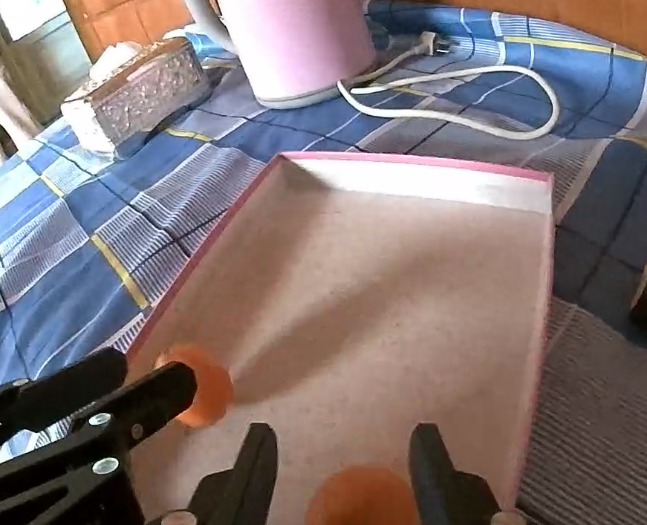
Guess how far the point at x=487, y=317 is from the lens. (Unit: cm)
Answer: 21.4 centimetres
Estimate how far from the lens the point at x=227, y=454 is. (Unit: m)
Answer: 0.193 metres
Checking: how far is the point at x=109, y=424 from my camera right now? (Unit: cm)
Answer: 11.3 centimetres
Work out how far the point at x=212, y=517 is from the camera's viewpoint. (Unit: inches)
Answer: 2.9 inches
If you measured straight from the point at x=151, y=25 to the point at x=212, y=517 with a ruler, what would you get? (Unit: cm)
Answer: 117.8 centimetres
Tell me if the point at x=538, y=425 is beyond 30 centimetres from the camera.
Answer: No
